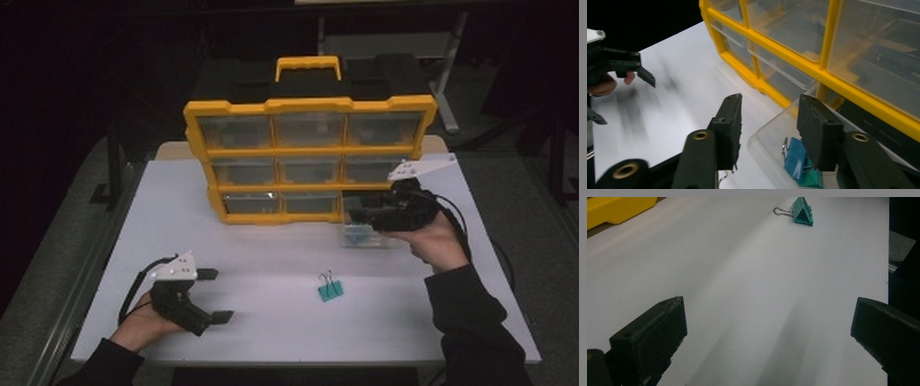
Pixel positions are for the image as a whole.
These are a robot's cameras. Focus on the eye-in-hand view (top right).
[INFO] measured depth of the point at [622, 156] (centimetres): 27.7
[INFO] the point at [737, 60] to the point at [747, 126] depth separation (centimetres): 7.3
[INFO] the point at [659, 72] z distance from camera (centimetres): 41.0
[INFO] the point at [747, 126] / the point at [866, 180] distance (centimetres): 22.9
